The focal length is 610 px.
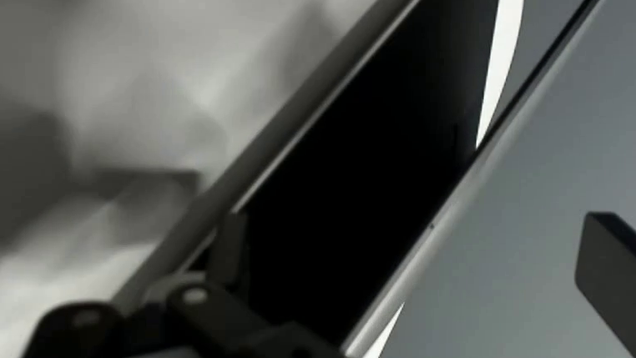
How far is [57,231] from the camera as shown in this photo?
0.128 meters

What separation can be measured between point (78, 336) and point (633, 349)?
11.6 cm

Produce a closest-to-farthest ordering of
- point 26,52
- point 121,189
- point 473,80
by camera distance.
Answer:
point 26,52 < point 121,189 < point 473,80

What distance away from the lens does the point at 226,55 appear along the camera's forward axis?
14.6 cm

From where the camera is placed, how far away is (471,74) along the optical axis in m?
0.288

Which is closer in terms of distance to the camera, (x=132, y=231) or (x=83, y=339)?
(x=83, y=339)

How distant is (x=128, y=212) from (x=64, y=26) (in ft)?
0.174

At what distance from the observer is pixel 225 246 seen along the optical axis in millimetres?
137

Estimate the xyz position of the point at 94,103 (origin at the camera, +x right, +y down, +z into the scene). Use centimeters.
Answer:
(-4.4, -1.5, 11.9)

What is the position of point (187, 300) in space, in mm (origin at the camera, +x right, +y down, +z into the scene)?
(-24, 23, 114)

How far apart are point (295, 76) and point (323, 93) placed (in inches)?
0.91

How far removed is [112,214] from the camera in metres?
0.141

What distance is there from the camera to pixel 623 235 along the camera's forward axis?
146 millimetres

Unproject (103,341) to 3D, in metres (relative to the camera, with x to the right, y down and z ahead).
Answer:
(-0.036, 0.027, 0.101)

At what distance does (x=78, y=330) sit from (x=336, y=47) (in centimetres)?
12.0

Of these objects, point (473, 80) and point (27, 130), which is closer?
point (27, 130)

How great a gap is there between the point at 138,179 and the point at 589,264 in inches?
4.49

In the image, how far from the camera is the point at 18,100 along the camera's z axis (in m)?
0.105

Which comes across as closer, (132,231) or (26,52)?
(26,52)

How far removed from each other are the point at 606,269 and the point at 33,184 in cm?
12.9

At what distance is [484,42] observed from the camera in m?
0.281

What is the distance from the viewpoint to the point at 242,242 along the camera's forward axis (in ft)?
0.462

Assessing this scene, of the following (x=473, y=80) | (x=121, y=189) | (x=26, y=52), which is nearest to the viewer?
(x=26, y=52)
